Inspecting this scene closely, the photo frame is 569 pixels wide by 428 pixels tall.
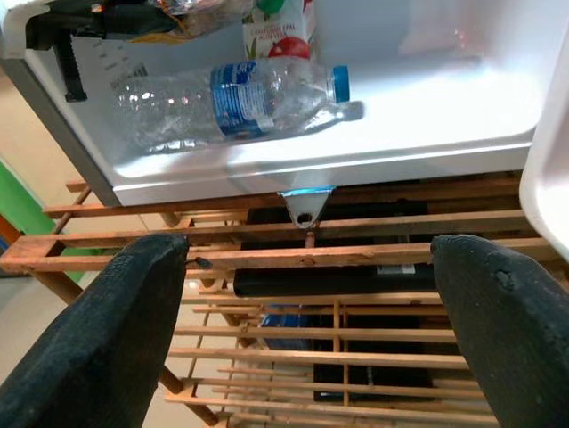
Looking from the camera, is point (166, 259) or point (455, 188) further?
point (455, 188)

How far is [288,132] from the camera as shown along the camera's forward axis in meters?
0.316

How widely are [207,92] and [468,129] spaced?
215mm

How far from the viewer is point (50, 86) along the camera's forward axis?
0.879ft

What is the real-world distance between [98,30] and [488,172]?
31.2 centimetres

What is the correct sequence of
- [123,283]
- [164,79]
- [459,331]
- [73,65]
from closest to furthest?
[123,283]
[459,331]
[73,65]
[164,79]

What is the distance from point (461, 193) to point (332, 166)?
0.111 m

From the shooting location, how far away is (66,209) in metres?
0.375

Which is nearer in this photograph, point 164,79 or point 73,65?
point 73,65

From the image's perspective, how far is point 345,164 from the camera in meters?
0.287

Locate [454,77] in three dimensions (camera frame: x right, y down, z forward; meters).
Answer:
(0.162, -0.130, 0.339)

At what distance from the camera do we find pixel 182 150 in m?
0.333

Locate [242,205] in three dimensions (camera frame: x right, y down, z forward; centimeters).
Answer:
(-3.8, -0.8, 32.9)

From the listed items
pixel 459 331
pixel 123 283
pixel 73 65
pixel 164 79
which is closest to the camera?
pixel 123 283

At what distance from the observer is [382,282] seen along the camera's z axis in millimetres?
401

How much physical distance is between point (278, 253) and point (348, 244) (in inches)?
2.37

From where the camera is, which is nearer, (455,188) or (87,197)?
(455,188)

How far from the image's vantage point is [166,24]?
0.257 meters

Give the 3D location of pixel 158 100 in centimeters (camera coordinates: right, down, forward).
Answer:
(-11.4, -10.2, 32.1)

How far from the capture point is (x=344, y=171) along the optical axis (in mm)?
291

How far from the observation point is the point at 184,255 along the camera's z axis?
0.307 ft

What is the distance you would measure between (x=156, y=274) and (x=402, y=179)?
0.253m

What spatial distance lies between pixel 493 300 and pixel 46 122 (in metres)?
0.326
